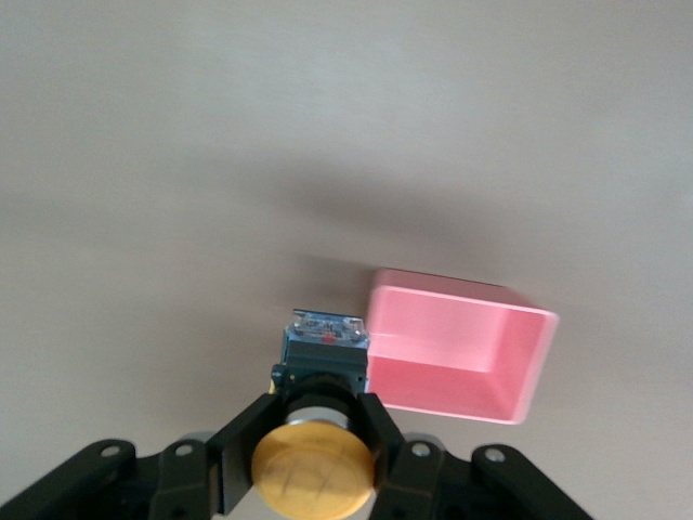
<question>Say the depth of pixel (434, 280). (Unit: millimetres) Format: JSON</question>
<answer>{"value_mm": 375}</answer>
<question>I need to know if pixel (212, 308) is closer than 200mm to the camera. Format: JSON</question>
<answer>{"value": false}</answer>
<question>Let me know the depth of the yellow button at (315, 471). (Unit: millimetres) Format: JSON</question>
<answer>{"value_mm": 123}</answer>
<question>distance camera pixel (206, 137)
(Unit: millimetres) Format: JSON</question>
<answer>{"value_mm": 359}</answer>
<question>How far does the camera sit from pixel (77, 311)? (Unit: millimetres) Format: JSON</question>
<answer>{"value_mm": 407}</answer>
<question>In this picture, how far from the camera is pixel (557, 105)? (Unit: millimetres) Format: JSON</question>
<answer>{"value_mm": 351}</answer>
